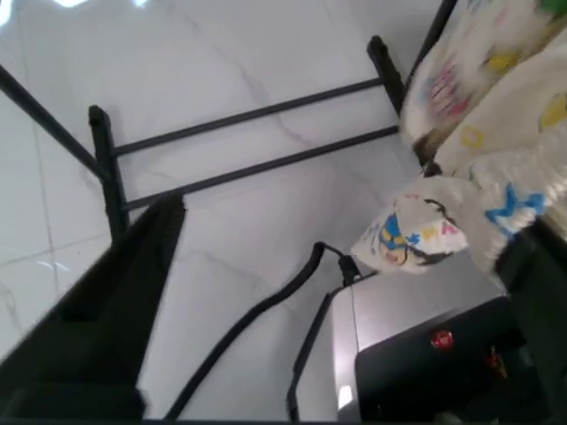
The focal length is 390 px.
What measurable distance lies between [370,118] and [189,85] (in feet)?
1.508

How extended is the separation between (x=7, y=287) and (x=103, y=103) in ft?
1.522

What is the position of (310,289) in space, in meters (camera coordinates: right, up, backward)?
(0.057, -0.162, -0.811)

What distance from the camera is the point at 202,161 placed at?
917 mm

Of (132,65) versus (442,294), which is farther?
(132,65)

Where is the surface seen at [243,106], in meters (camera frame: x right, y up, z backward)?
(-0.097, 0.262, -0.962)

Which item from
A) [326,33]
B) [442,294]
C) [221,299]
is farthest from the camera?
[326,33]

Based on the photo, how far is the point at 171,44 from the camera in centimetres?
100.6

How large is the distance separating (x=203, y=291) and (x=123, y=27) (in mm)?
719

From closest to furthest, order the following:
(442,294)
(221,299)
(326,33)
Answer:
(442,294), (221,299), (326,33)

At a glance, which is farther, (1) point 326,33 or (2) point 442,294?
(1) point 326,33

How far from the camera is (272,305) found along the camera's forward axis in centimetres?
79.9

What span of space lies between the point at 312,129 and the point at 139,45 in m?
0.497

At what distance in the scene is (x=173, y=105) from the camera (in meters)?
0.959

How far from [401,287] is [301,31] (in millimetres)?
773

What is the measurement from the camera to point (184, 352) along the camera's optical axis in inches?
30.10

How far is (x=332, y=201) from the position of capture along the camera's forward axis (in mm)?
885

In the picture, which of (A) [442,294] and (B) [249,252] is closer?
(A) [442,294]

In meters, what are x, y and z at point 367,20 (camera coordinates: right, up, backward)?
(0.233, 0.528, -1.050)

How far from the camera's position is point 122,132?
0.934 m

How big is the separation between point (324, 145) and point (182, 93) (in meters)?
0.376

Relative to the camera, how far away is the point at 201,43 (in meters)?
1.011

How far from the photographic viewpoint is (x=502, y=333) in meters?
0.548
